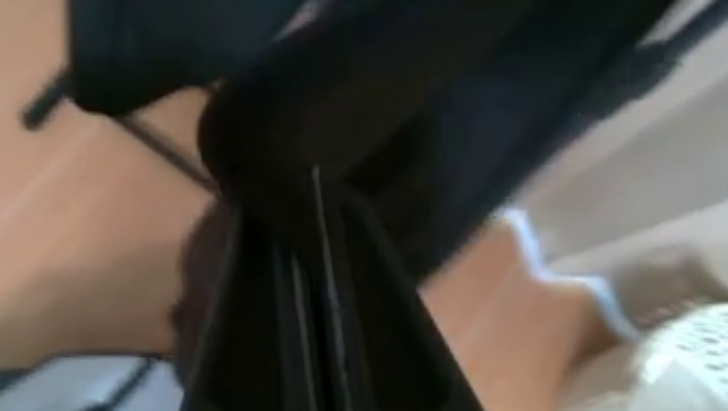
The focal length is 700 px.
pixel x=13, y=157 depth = 51 inches
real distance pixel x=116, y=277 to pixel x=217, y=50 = 28 inches
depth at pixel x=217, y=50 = 27 inches
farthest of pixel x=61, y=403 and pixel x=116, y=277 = Pixel x=116, y=277
